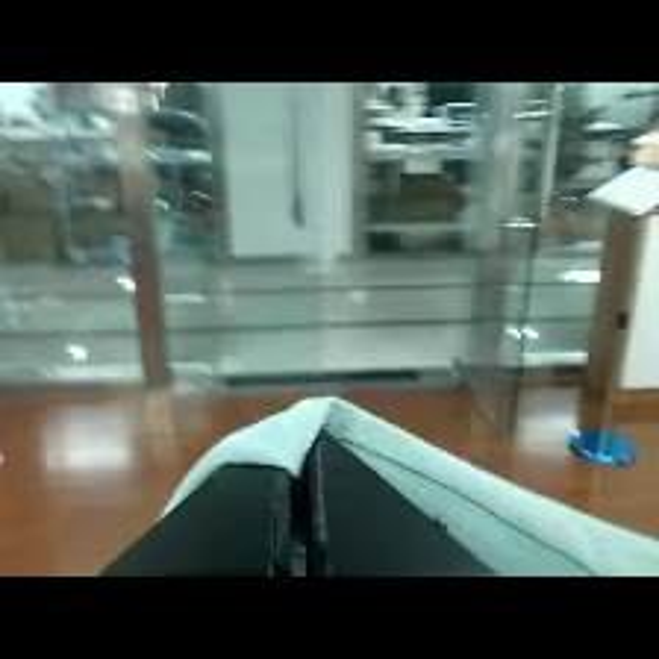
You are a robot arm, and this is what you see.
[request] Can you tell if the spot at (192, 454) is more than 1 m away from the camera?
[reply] yep
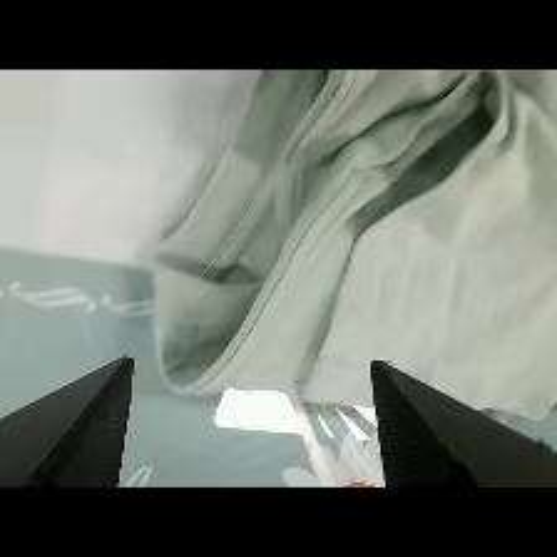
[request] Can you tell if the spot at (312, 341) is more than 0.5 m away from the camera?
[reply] nope
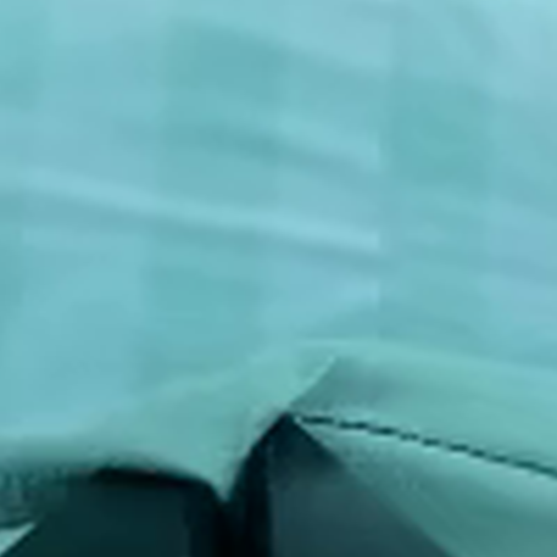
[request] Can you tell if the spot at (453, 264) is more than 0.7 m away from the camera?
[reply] nope
